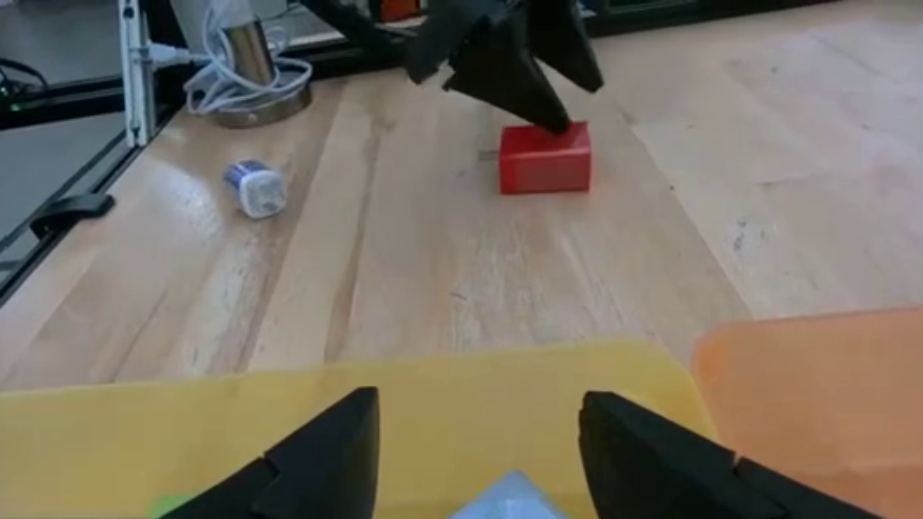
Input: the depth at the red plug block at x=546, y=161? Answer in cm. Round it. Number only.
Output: 33
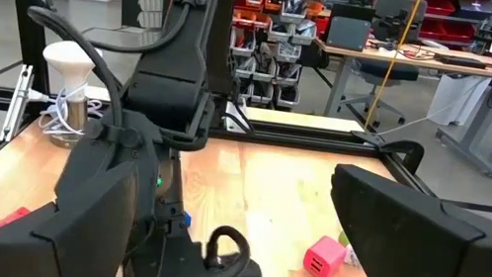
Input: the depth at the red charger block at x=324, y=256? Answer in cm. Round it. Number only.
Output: 37
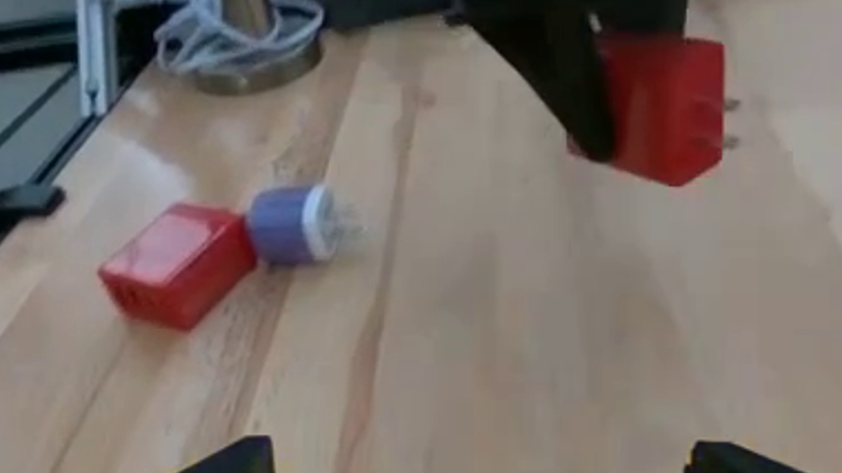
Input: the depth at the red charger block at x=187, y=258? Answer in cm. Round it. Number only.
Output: 31
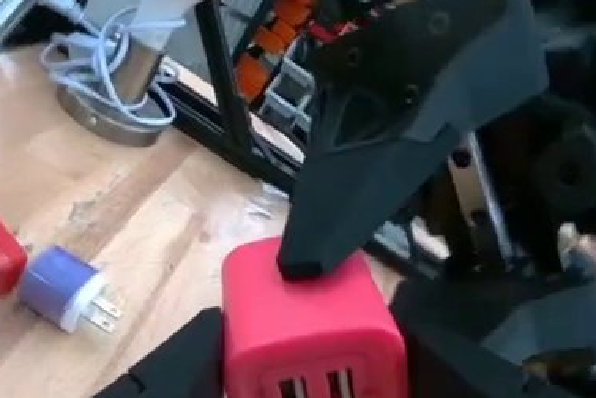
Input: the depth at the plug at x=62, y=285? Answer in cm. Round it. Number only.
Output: 25
